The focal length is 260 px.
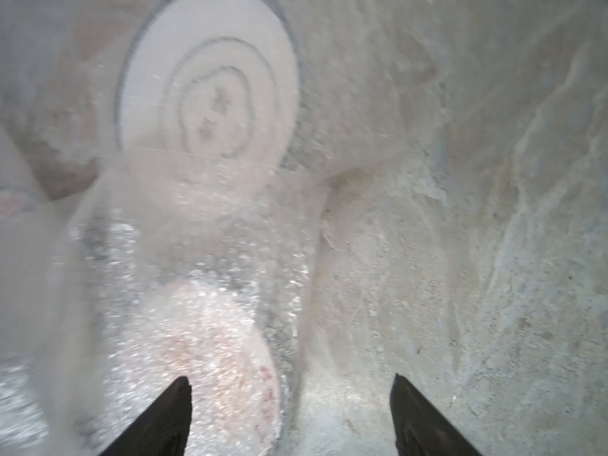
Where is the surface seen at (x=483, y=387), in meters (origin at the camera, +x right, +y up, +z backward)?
(0.119, -0.100, -0.175)

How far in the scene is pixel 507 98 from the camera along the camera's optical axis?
16.9 centimetres

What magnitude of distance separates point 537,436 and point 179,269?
289 millimetres

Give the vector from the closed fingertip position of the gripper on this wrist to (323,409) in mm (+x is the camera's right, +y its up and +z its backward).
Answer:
(19, -83, -109)

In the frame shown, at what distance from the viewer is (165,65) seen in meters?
0.236

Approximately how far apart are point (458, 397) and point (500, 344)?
0.146 ft

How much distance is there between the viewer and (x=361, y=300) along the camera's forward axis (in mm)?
194

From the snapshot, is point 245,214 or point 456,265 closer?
point 456,265

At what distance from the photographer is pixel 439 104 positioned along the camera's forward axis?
0.587 feet

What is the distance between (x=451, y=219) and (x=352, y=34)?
0.143 metres

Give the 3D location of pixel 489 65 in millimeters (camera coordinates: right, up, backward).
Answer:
(118, 96, -171)

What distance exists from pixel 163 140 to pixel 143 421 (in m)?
0.231

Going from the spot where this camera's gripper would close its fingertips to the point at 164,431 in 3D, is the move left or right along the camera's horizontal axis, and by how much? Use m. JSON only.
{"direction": "left", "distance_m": 0.036}

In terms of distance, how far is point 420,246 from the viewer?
0.183 metres

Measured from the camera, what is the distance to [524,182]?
0.168 meters

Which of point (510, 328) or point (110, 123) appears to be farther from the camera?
point (110, 123)

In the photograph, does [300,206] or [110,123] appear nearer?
[300,206]

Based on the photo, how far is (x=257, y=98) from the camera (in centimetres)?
21.2

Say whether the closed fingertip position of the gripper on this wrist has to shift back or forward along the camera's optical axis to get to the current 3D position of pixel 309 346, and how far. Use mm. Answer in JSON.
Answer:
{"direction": "forward", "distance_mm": 112}

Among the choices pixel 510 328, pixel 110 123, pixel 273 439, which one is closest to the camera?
pixel 510 328

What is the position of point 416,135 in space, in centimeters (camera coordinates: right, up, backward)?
(7.7, 6.0, -18.3)

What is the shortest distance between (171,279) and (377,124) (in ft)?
0.720

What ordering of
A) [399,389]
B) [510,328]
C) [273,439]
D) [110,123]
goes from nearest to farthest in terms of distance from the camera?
[399,389], [510,328], [273,439], [110,123]

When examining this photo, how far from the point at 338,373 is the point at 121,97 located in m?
0.317

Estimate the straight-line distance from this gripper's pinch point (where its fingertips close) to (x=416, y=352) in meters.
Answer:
0.128

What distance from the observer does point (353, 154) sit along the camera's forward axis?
19.4cm

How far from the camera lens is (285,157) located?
20.7cm
